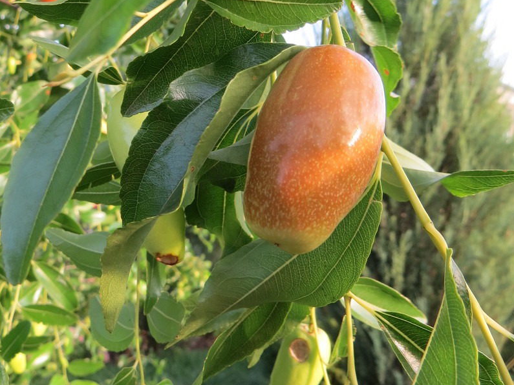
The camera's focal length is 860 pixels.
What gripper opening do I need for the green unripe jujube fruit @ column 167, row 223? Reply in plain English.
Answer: Best guess: 1.8 centimeters.
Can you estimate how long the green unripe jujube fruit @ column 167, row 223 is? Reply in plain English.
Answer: That's around 4.5 centimeters.
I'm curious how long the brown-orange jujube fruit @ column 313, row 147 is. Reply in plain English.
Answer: 4.4 centimeters end to end.
